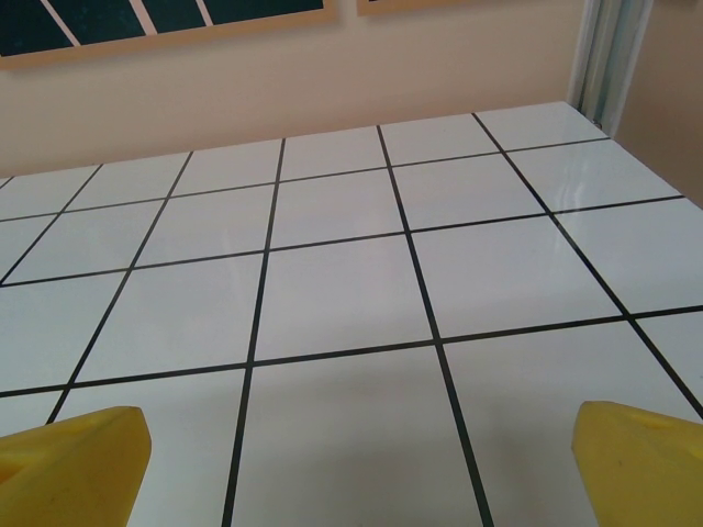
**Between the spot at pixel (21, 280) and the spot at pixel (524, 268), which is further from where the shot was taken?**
the spot at pixel (21, 280)

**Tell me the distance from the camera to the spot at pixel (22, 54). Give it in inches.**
16.1 inches

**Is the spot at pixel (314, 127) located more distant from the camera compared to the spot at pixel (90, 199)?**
yes

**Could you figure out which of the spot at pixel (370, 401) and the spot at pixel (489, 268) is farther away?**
the spot at pixel (489, 268)

